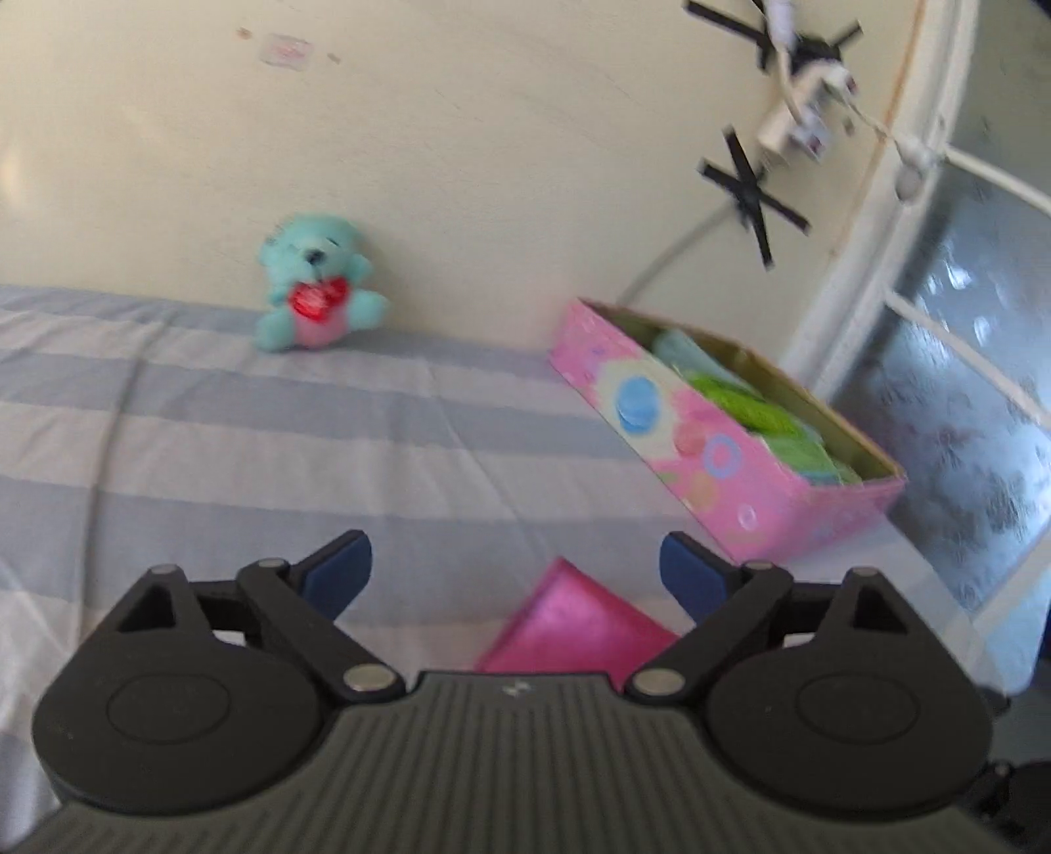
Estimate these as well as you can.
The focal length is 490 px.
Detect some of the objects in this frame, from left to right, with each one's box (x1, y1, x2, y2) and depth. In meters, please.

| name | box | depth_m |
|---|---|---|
| teal teddy bear | [255, 214, 390, 352] | 0.305 |
| pink patterned box | [550, 301, 906, 563] | 0.283 |
| green folded cloth | [688, 375, 808, 438] | 0.369 |
| white electrical adapter | [758, 60, 856, 163] | 0.373 |
| green folded cloth | [760, 436, 840, 485] | 0.349 |

